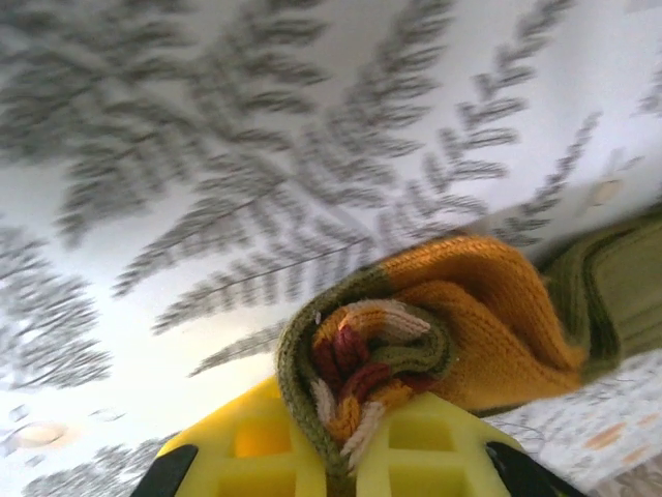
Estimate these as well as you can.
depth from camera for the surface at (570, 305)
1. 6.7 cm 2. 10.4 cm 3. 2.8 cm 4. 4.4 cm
2
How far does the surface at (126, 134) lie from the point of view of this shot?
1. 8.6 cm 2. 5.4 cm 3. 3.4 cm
2
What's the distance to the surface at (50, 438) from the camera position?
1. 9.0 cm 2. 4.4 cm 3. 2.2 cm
1
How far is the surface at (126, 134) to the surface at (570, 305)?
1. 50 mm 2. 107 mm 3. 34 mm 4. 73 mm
2
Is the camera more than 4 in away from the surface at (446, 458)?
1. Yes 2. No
2
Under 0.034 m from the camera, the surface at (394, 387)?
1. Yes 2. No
2
